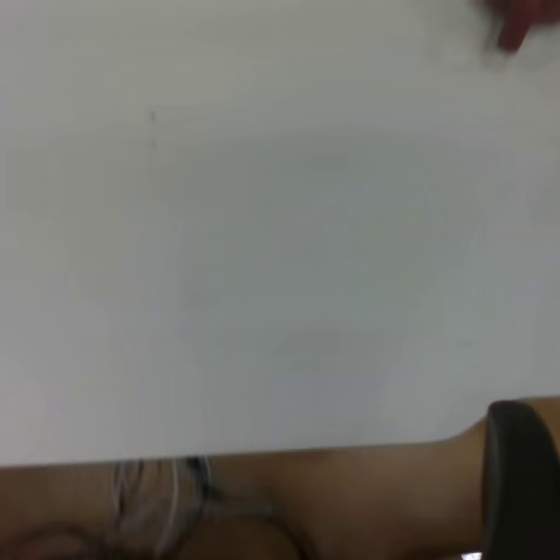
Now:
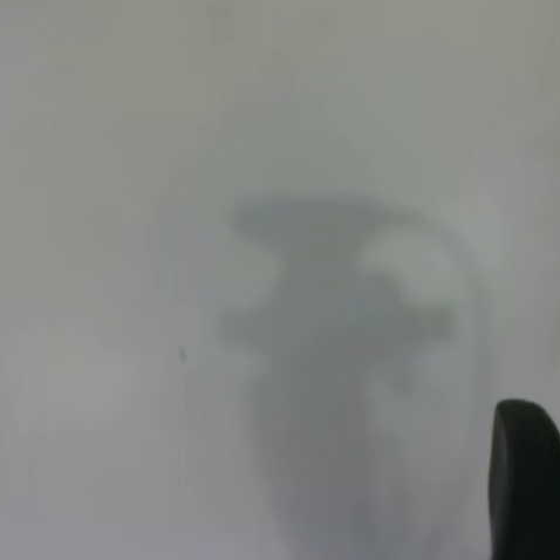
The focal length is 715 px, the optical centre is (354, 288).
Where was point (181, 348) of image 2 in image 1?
[159, 109]
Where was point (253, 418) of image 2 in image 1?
[209, 201]
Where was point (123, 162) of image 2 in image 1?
out of view
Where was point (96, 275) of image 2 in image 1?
[103, 17]
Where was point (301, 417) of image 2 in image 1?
[260, 214]
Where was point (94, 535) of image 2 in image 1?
out of view
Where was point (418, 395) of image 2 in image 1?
[391, 226]
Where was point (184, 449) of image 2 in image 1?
[123, 212]
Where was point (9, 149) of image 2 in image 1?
out of view
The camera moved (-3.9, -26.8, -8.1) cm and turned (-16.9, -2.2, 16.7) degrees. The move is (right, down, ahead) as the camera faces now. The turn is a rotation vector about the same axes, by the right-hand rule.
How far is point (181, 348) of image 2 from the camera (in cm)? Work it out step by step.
Match in image 1: (159, 109)
Lens distortion: small
With the camera's turn undone = (159, 109) rotated by (16.9, 2.2, -16.7) degrees = (87, -63)
Shift in y = -63 - 348 = -411 px
Pixels from centre = -63 - 288 = -351 px
Depth = (focal length × move down - pixels from centre × move ahead) / shift = (715 × (-26.8) - (-351) × (-8.1)) / (-411) = (-19162 - 2843.1) / (-411) = -22005.1 / (-411) = 53.5 cm
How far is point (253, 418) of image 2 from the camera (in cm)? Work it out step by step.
Match in image 1: (209, 201)
Lens distortion: small
With the camera's turn undone = (209, 201) rotated by (16.9, 2.2, -16.7) degrees = (175, 24)
Shift in y = 24 - 418 = -394 px
Pixels from centre = 24 - 288 = -264 px
Depth = (focal length × move down - pixels from centre × move ahead) / shift = (715 × (-26.8) - (-264) × (-8.1)) / (-394) = (-19162 - 2138.4) / (-394) = -21300.4 / (-394) = 54.1 cm
